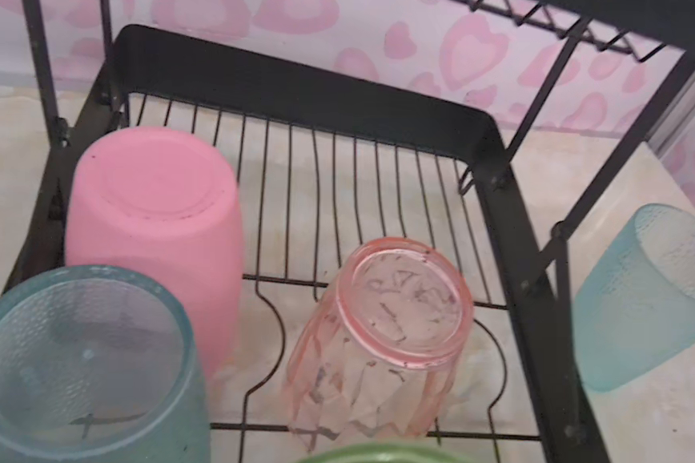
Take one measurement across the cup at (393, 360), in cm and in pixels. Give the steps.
Physical size ~ 6.8 cm
Edges: (310, 319), (449, 389)
Size in the image = sqrt((449 - 310)**2 + (389 - 319)**2) = 156 px
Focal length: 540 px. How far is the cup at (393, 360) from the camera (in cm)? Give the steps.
Depth = focal length * physical size / size in the image = 540 * 6.8 / 156 = 23.5 cm
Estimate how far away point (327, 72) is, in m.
0.404
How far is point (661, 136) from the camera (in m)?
0.673
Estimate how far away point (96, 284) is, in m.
0.165
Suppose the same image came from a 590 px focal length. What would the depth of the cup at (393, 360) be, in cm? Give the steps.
Depth = focal length * physical size / size in the image = 590 * 6.8 / 156 = 25.7 cm
